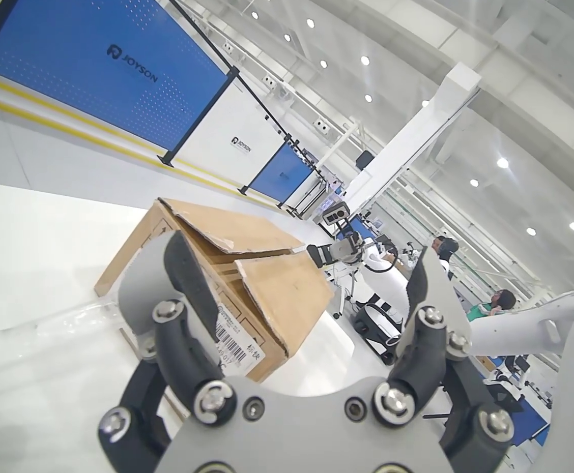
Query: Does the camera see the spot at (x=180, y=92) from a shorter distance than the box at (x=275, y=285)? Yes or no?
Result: no
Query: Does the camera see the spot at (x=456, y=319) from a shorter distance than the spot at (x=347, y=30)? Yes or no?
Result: yes
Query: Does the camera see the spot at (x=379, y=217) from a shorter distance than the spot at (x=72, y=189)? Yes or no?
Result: no
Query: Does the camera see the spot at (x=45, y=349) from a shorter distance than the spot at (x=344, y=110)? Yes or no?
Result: yes
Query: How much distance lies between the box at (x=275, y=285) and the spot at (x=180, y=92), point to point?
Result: 2.42 m
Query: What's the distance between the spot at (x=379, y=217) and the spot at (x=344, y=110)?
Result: 3.03 m
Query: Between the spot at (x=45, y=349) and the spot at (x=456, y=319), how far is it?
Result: 0.36 m
